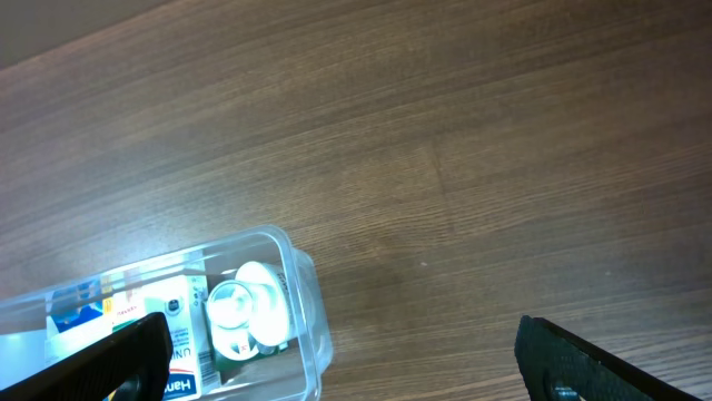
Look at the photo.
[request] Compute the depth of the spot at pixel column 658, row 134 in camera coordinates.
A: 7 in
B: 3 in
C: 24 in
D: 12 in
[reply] D
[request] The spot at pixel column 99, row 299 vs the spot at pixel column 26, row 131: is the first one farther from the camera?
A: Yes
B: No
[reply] B
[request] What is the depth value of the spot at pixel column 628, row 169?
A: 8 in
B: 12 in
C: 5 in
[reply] B
